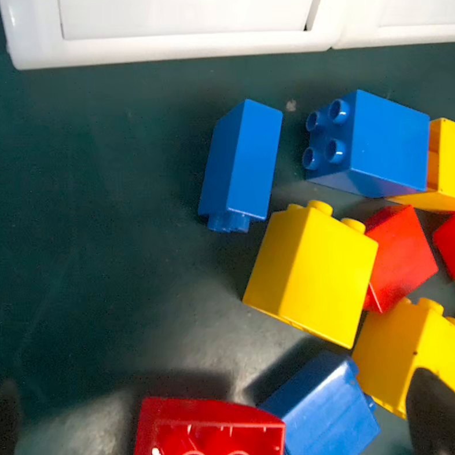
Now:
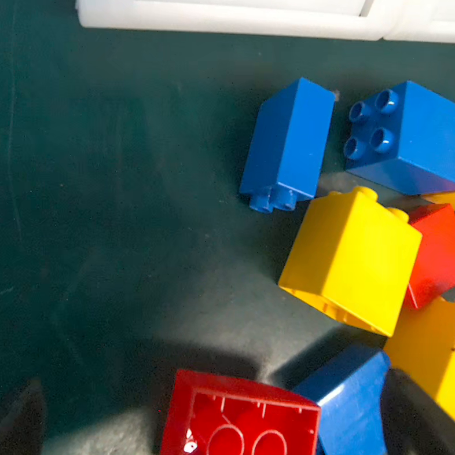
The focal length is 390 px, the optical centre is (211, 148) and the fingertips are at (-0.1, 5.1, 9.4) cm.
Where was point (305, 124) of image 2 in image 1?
[252, 146]
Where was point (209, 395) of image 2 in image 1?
[172, 425]
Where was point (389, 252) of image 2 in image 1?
[344, 265]
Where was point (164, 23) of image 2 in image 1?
[101, 58]
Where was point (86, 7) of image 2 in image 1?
[17, 51]
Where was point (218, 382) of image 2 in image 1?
[184, 408]
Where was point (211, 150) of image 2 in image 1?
[167, 174]
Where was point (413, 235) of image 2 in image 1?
[369, 245]
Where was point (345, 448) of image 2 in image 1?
out of view
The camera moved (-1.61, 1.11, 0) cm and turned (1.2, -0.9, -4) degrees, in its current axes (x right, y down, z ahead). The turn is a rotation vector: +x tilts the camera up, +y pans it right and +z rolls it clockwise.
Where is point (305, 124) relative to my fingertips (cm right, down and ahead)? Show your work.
In image 1: (252, 146)
Lens distortion: small
Corrected for the turn = (252, 146) rotated by (-1.2, 0.9, 4) degrees = (258, 157)
Parallax in x = 258 − 305 = -47 px
Pixels from centre = 258 − 211 = 47 px
Depth = (focal length × move right − pixels from centre × move ahead) / parallax = (390 × (-1.61) − 47 × 0) / (-47) = (-627.9 − 0) / (-47) = -627.9 / (-47) = 13.4 cm
Right of the camera = (x − centre x) × depth / focal length = (305 − 211) × 13.4 / 390 = 3.2 cm
Down from the camera = (y − centre y) × depth / focal length = (124 − 148) × 13.4 / 390 = -0.8 cm
Offset = (right, down, depth) − fingertips = (3.2, -0.8, 13.4) − (-0.1, 5.1, 9.4) = (3.3, -5.9, 4.0) cm
Between the fingers? no
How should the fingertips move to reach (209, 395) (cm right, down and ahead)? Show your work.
In image 1: (172, 425)
Lens distortion: small
Corrected for the turn = (172, 425) rotated by (-1.2, 0.9, 4) degrees = (158, 434)
Parallax in x = 158 − 209 = -51 px
Pixels from centre = 158 − 211 = -53 px
Depth = (focal length × move right − pixels from centre × move ahead) / parallax = (390 × (-1.61) − (-53) × 0) / (-51) = (-627.9 − 0) / (-51) = -627.9 / (-51) = 12.3 cm
Right of the camera ≈ 0.0 cm
Down from the camera ≈ 7.3 cm
Offset = (right, down, depth) − fingertips = (0.0, 7.3, 12.3) − (-0.1, 5.1, 9.4) = (0.1, 2.2, 2.9) cm
Between the fingers? no
